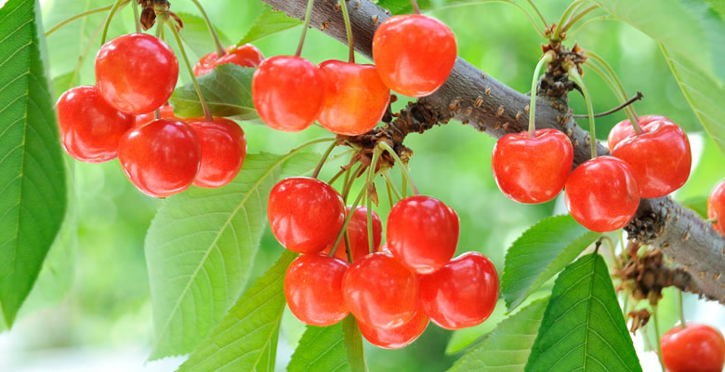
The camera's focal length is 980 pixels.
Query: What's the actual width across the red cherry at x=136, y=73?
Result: about 0.8 in
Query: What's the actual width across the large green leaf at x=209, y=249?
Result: about 1.5 in
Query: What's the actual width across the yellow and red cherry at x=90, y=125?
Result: about 0.9 in
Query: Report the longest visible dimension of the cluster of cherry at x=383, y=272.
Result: about 2.6 in
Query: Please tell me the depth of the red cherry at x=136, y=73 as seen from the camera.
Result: about 9.9 in
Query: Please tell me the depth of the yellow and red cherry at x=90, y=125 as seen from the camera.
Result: about 10.5 in
